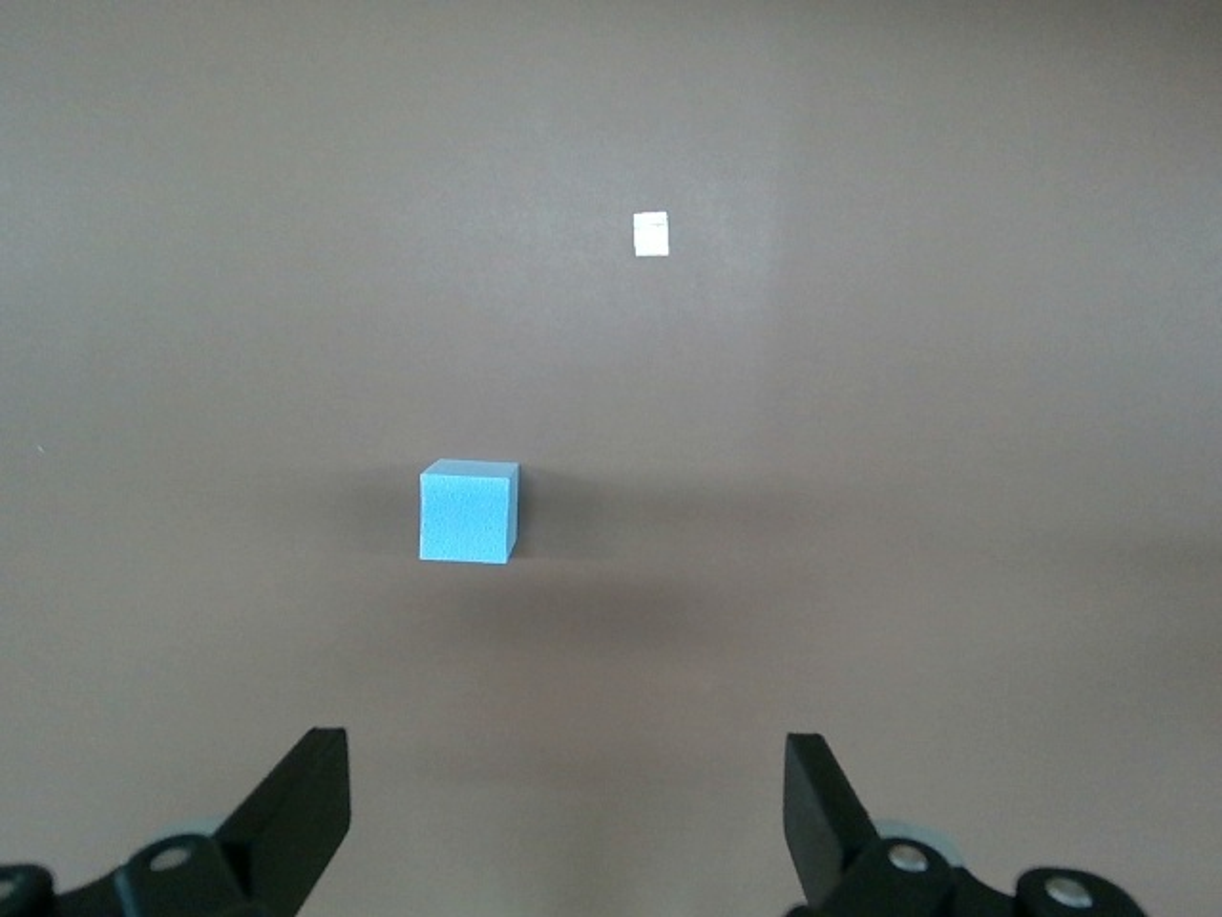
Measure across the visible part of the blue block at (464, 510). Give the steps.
Physical size ≈ 6.4 cm
Edge pixels: (421, 509), (517, 512)
Size in the image = √((517 − 421)² + (512 − 509)²) = 96 px
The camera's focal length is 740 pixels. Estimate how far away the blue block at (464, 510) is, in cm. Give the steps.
Distance from the camera = focal length × physical size / size in the image = 740 × 6.4 / 96 = 49.3 cm
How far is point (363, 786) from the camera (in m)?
0.600
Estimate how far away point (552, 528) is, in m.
0.566
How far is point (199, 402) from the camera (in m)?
0.542
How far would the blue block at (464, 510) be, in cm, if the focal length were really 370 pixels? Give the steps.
Distance from the camera = focal length × physical size / size in the image = 370 × 6.4 / 96 = 24.7 cm
